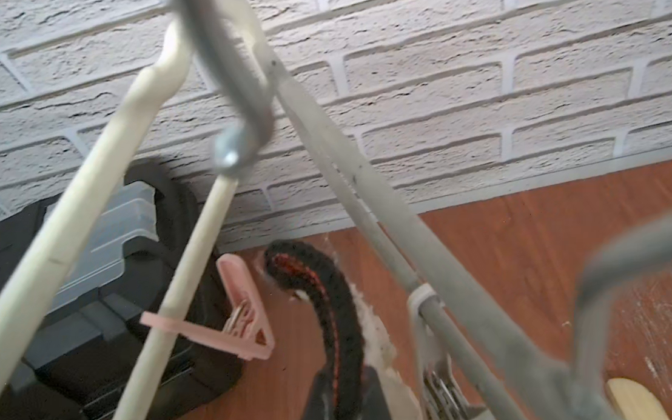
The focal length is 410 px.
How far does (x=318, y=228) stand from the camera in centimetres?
55.4

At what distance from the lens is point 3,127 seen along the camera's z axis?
1.473ft

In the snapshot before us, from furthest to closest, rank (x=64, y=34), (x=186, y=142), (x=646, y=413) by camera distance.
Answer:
(x=186, y=142) → (x=64, y=34) → (x=646, y=413)

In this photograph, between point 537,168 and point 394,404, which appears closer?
point 394,404

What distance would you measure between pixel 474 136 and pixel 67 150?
46.6 centimetres

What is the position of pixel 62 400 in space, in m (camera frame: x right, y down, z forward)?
(-0.211, 0.135, 0.341)

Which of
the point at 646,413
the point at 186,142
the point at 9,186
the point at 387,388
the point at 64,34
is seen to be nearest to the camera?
the point at 387,388

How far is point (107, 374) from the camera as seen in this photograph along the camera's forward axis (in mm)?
351

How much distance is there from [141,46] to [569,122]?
0.464m

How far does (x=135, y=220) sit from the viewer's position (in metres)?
0.373

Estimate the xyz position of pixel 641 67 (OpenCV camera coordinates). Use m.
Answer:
(0.327, -0.142, 0.410)

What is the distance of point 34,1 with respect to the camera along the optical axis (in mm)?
354

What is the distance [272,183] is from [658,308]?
1.369 ft

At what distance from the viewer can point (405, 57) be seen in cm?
38.8

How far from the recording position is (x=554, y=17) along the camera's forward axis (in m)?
0.365

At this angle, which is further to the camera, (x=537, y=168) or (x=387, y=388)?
(x=537, y=168)

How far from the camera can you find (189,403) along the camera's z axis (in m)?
0.423

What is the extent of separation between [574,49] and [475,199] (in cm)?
19.6

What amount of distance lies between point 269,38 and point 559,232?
376 millimetres

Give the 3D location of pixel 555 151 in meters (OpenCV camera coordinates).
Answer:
(0.267, -0.067, 0.480)

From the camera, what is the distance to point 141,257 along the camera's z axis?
350 millimetres

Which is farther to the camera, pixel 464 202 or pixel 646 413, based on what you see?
pixel 464 202

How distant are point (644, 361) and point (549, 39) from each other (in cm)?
28.9
